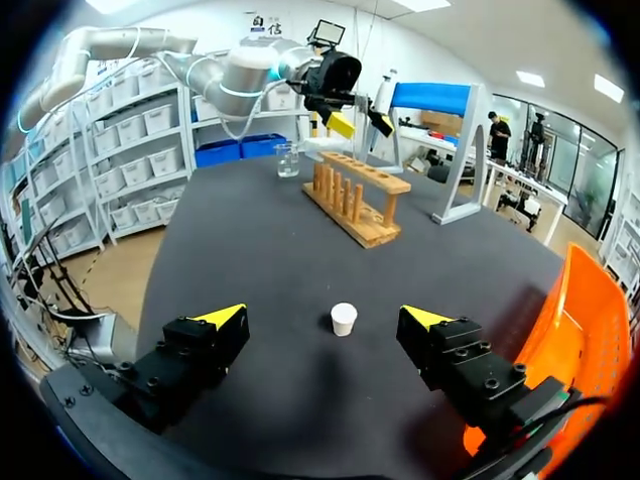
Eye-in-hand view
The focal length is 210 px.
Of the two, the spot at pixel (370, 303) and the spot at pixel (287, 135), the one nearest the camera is the spot at pixel (370, 303).
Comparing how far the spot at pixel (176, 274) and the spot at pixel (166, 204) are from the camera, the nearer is the spot at pixel (176, 274).
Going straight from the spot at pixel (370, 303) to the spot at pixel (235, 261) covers 17.5 cm.
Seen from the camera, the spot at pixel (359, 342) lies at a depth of 17.1 cm.
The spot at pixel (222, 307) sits 20.0 cm from the camera.
